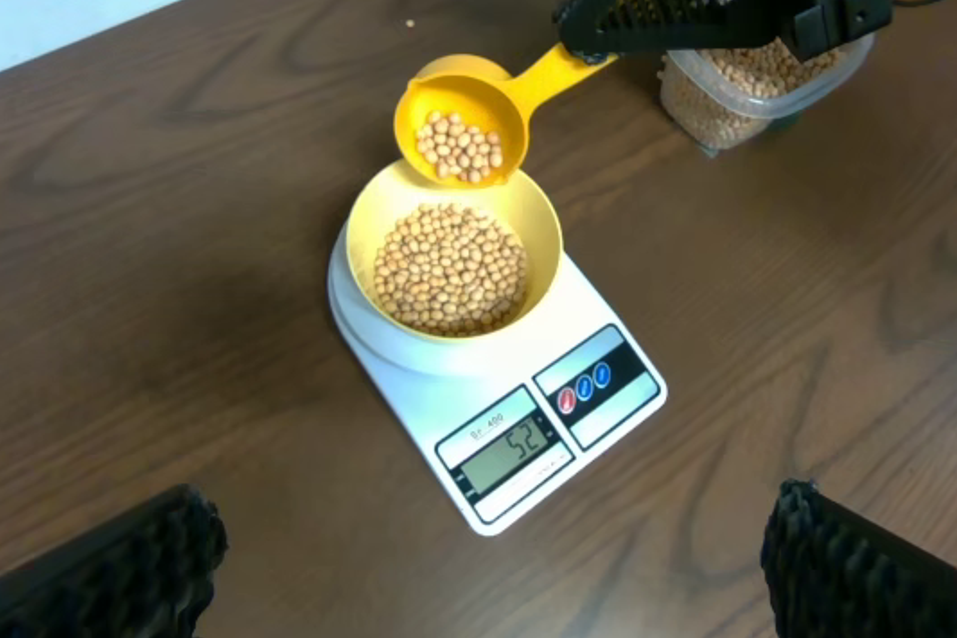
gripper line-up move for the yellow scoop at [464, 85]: Left: 0.015 m; up: 0.051 m
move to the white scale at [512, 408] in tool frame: Right: 0.009 m; down: 0.132 m; forward: 0.223 m
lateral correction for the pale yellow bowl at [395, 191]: Left: 0.060 m
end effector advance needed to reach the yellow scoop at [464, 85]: 0.212 m
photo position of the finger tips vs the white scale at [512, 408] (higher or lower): Lower
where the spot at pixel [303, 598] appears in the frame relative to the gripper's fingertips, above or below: Below
